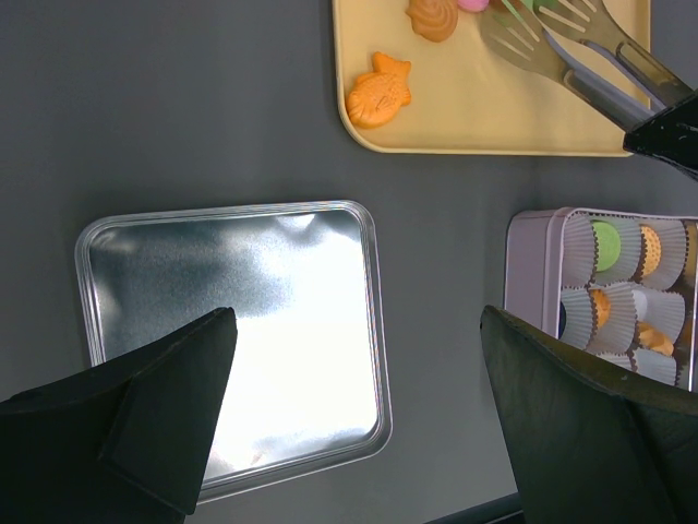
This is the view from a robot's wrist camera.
**Question:** how far is the orange fish at <378, 93> off the gripper centerline, left or right?
**Answer:** right 0.5 inches

**Question:** how much to nudge the hand left or right for the irregular orange cookie at <434, 16>
A. right 2.1 inches B. left 2.1 inches
**Answer:** A

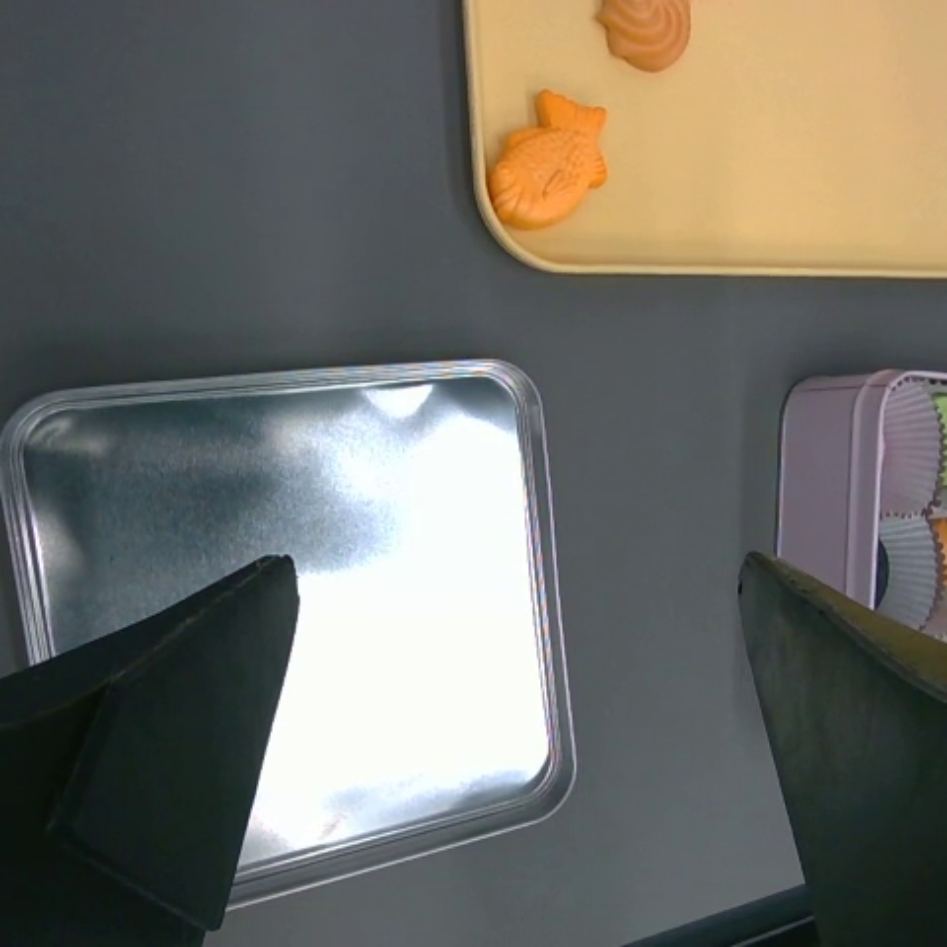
**Question:** how far is the orange fish at <551, 162> off the gripper centerline, left or right?
**Answer:** right 0.5 inches

**Question:** how much to nudge the hand left or right for the irregular orange cookie at <648, 30>
A. right 2.0 inches B. left 2.0 inches
**Answer:** A

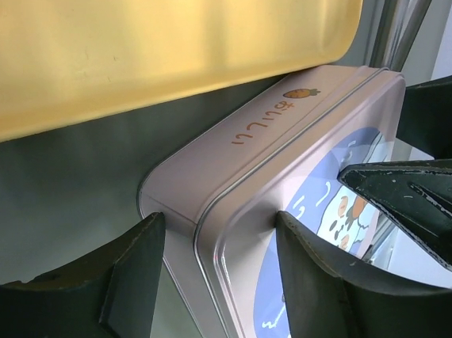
**Question:** how far is the tray at <69, 56> off the gripper centerline, left or right?
A. left 2.2 inches B. right 2.2 inches
**Answer:** A

